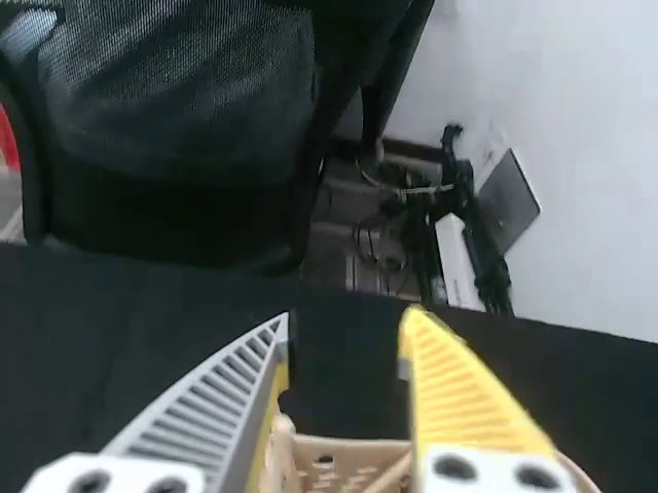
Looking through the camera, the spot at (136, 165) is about 549 millimeters away.
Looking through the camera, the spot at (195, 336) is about 396 millimeters away.
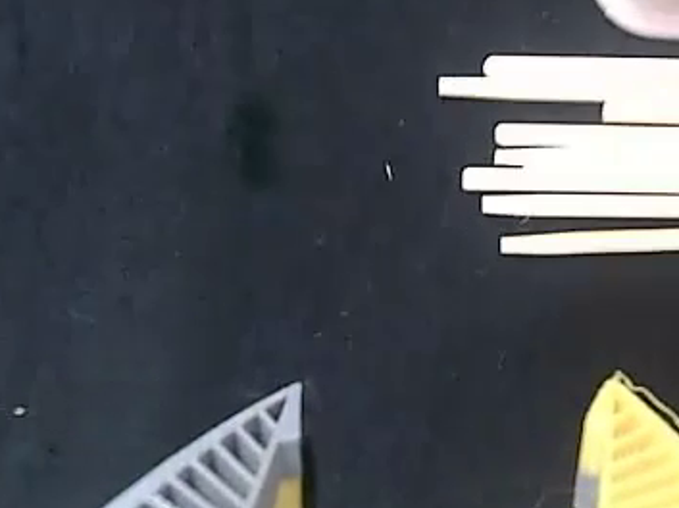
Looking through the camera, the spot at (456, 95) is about 229 millimeters away.
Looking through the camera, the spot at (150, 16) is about 236 millimeters away.
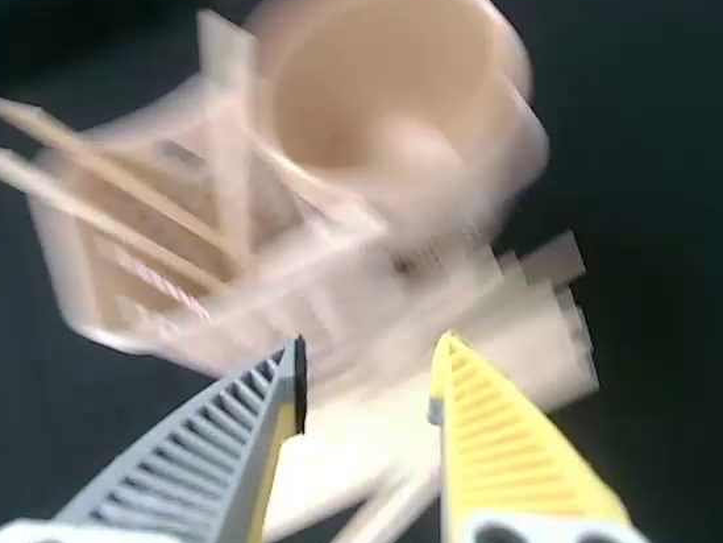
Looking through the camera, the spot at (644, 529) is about 297 millimeters away.
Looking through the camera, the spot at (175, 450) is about 91 millimeters away.
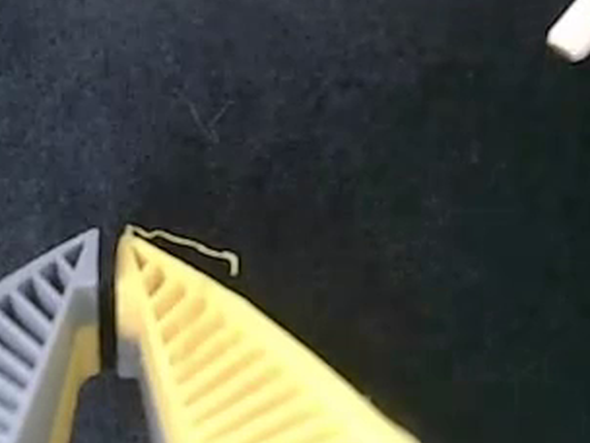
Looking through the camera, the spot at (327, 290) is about 131 millimeters away.
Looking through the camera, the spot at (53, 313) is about 109 millimeters away.
